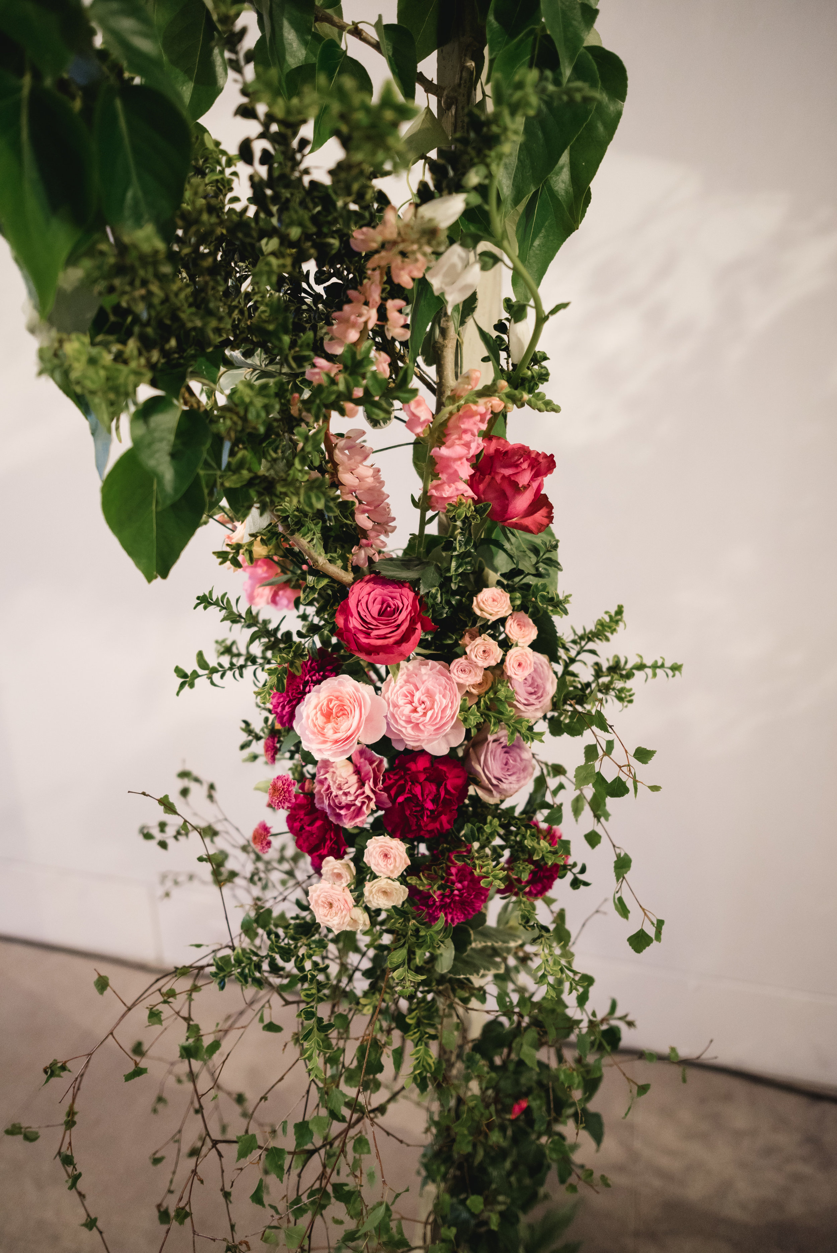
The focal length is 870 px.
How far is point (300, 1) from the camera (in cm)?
55.9
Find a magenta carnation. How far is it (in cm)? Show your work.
Position in the image: (424, 795)
Endpoints: (395, 835), (450, 757)
Size in the image = sqrt((450 - 395)**2 + (835 - 757)**2) = 95 px
Physical size ~ 7.7 cm
Depth = focal length * physical size / size in the image = 870 * 7.7 / 95 = 70.5 cm
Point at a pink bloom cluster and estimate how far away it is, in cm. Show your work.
Position in the image: (364, 495)
Endpoints: (349, 431), (376, 560)
Size in the image = sqrt((376 - 349)**2 + (560 - 431)**2) = 132 px
Physical size ~ 10.2 cm
Depth = focal length * physical size / size in the image = 870 * 10.2 / 132 = 67.2 cm
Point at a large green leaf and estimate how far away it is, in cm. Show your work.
Position in the image: (570, 176)
Endpoints: (518, 298), (620, 63)
Size in the image = sqrt((620 - 518)**2 + (298 - 63)**2) = 256 px
Physical size ~ 17.6 cm
Depth = focal length * physical size / size in the image = 870 * 17.6 / 256 = 59.8 cm
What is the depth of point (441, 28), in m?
0.627
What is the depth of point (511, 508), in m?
0.638
